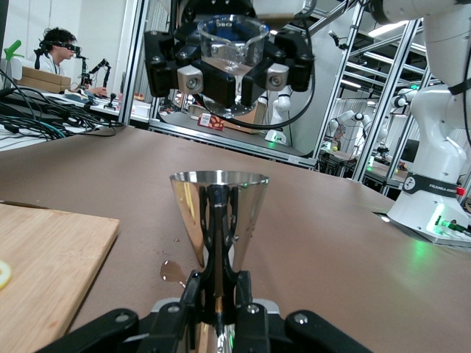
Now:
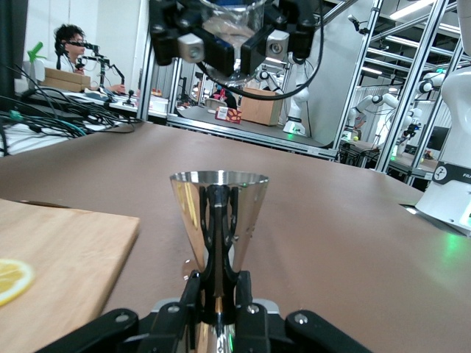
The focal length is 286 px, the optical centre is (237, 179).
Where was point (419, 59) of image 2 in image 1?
[393, 75]
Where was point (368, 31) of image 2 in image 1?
[347, 46]
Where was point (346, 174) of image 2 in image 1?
[325, 183]
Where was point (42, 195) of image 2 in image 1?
[19, 196]
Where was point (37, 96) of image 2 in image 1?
[14, 96]
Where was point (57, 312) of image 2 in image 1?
[35, 309]
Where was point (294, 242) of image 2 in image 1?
[270, 246]
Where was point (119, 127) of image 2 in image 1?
[100, 130]
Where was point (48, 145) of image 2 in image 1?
[25, 146]
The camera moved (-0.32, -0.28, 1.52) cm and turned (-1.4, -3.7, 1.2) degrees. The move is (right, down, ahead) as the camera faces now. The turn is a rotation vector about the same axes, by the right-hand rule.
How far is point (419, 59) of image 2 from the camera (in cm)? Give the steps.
Match in image 1: (393, 75)
Lens distortion: small
Corrected for the turn = (393, 75) rotated by (1.4, 3.7, -1.2) degrees = (417, 59)
Shift in x = 417 - 419 = -2 px, too small to triangulate
Depth by eye ≈ 126.5 cm
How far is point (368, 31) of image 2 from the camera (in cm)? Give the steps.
Match in image 1: (347, 46)
Lens distortion: small
Corrected for the turn = (347, 46) rotated by (1.4, 3.7, -1.2) degrees = (367, 31)
Shift in x = 367 - 368 = -1 px, too small to triangulate
Depth by eye ≈ 183.8 cm
